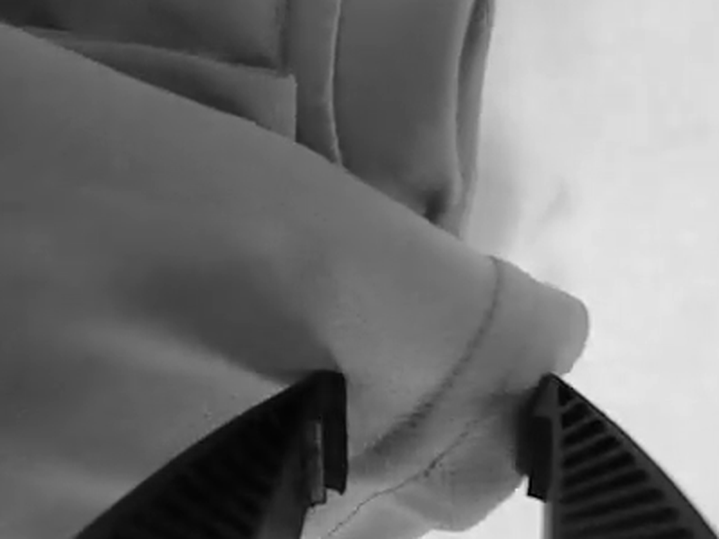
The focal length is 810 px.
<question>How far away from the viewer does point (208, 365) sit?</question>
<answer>approx. 13.8 cm</answer>
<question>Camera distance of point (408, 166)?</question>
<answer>approx. 12.5 cm</answer>
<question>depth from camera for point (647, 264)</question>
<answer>approx. 15.1 cm</answer>
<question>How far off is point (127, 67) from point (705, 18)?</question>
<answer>approx. 9.2 cm</answer>
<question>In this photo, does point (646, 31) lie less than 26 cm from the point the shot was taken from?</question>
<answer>yes</answer>
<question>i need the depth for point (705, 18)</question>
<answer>approx. 13.1 cm</answer>
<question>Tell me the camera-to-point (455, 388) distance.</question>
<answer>approx. 13.2 cm</answer>
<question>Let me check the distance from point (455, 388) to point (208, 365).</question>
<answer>approx. 4.2 cm</answer>
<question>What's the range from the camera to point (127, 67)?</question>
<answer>approx. 12.4 cm</answer>
